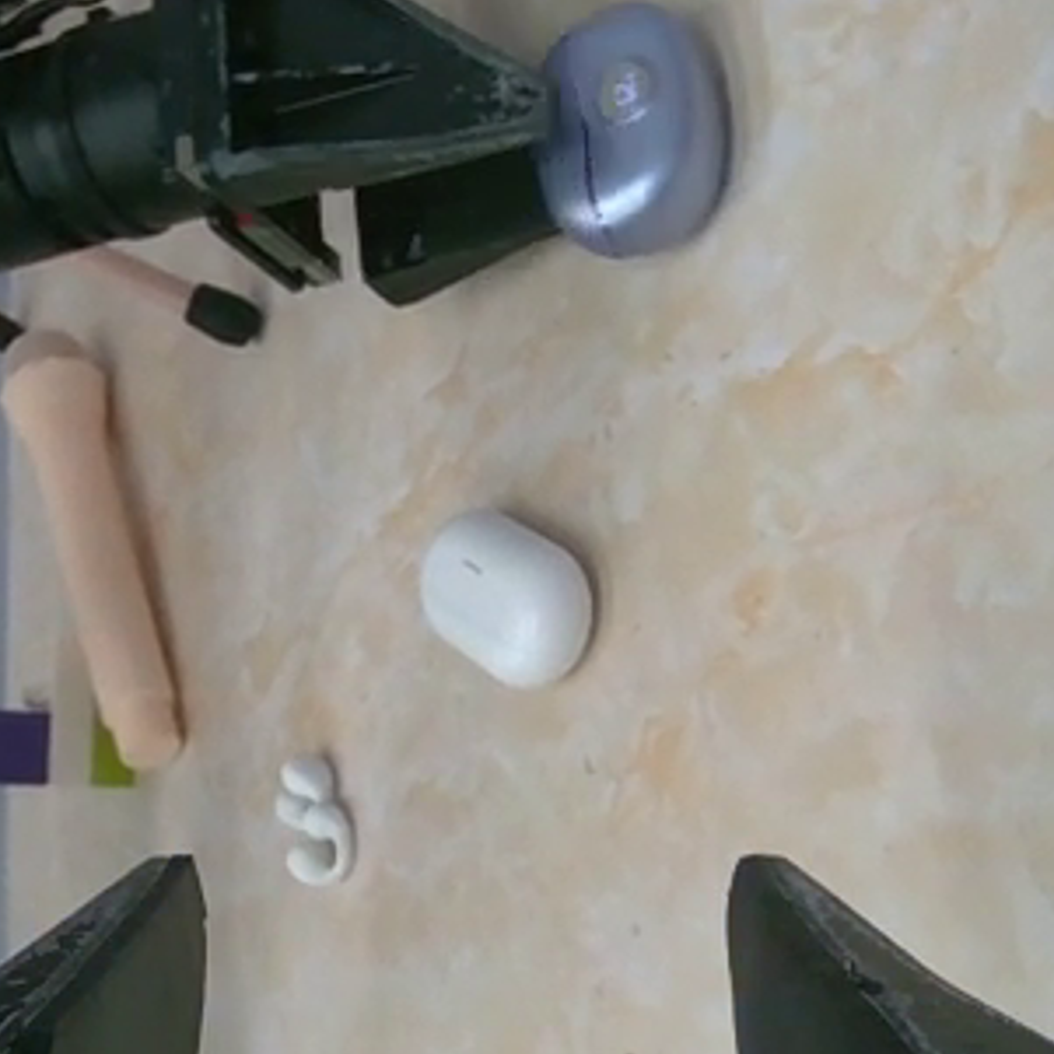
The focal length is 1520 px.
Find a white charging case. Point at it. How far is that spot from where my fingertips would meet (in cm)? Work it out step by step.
Where the fingertips would meet: pixel (464, 881), depth ~ 14.9 cm
White charging case: pixel (509, 600), depth ~ 40.1 cm
Ahead = object depth - fingertip depth = 40.1 - 14.9 = 25.2 cm
Right of the fingertips ~ 0.5 cm
Down from the fingertips ~ -3.9 cm
Straight-line distance = sqrt(ahead**2 + right**2 + down**2) = sqrt(25.2**2 + 0.5**2 + (-3.9)**2) = 25.5 cm
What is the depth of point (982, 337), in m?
0.305
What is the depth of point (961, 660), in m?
0.306
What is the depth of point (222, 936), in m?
0.588
